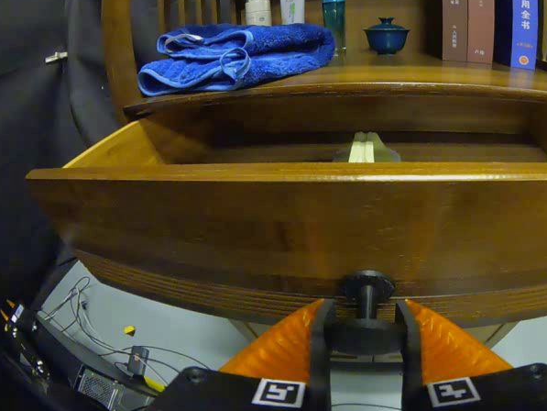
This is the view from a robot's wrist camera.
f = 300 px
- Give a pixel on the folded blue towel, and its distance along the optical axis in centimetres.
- (233, 57), 23.7 cm
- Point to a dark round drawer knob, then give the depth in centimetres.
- (366, 290), 13.1 cm
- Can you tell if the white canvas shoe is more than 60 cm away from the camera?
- no white canvas shoe in view
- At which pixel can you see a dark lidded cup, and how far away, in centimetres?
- (386, 38), 34.7 cm
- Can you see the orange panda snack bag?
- no
